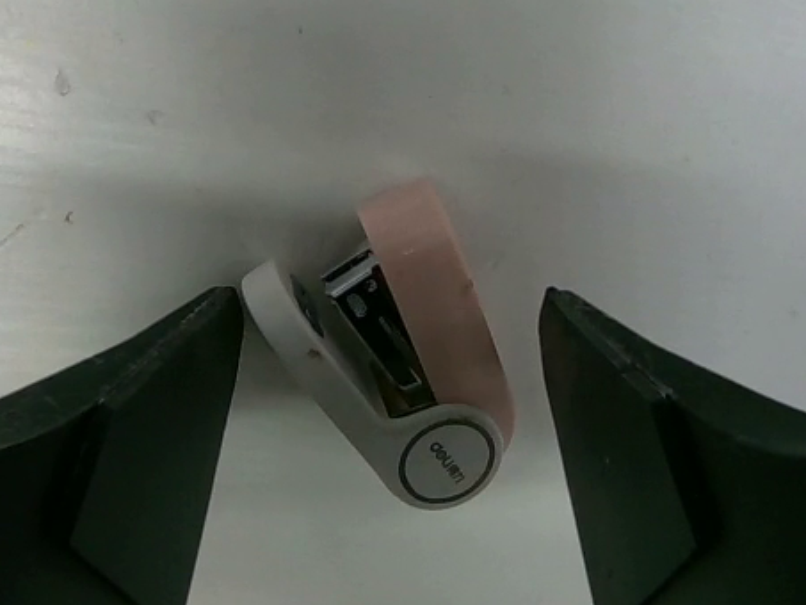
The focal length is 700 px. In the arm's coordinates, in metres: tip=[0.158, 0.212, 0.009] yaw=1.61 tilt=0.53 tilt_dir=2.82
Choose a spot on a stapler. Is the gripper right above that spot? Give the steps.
Stapler: at (403, 379)
Spot straight below the gripper: (387, 305)
Error right in the picture ≈ 0.000 m
Error up in the picture ≈ -0.010 m
Picture right, in the arm's axes = (cos(yaw), sin(yaw)) = (cos(1.61), sin(1.61)) = (-0.039, 0.999)
Picture up, in the arm's axes = (-sin(yaw), cos(yaw)) = (-0.999, -0.039)
Move = error right · picture right + error up · picture up = 0.000 · (-0.039, 0.999) + (-0.010) · (-0.999, -0.039) = (0.010, 0.000) m
Goal = tip + move = (0.158, 0.212) + (0.010, 0.000) = (0.168, 0.212) m
Length of the move = √(0.010² + 0.000²) = 0.010 m
Lined up (within 0.02 m)? 0.010 < 0.02, so yes
